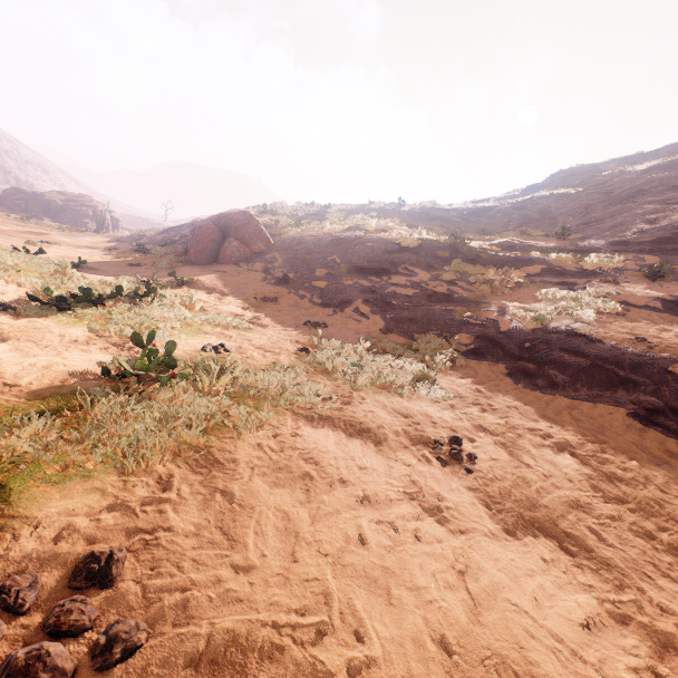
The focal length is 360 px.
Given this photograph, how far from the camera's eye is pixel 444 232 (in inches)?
872

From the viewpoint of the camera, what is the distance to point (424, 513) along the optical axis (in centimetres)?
256

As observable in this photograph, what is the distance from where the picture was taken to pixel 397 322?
29.7 ft

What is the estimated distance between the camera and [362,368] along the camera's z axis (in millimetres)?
5657

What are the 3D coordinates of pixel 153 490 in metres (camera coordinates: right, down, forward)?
(-1.16, 0.94, 2.24)

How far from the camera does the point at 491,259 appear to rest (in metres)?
12.5

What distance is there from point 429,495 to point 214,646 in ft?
6.17

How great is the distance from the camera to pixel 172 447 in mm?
2649

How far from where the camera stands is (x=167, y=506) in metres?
2.11

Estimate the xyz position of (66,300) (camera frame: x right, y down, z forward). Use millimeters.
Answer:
(-4297, -607, 5672)

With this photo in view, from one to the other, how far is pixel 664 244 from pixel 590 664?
14.7m

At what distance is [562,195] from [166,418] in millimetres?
27415

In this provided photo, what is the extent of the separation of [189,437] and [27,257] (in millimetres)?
10439

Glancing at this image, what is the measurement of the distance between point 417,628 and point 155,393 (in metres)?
2.87

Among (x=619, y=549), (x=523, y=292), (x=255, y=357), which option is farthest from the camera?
(x=523, y=292)

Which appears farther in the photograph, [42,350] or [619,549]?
[42,350]

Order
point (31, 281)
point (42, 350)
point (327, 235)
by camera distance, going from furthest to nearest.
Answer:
point (327, 235) → point (31, 281) → point (42, 350)

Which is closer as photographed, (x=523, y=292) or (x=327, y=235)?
(x=523, y=292)

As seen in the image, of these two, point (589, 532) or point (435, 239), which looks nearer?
point (589, 532)

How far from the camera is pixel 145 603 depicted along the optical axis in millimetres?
1541

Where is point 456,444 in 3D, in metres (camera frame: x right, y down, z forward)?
(1.26, 1.13, 3.80)

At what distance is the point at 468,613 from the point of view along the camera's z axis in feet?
6.00

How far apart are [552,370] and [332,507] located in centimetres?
541
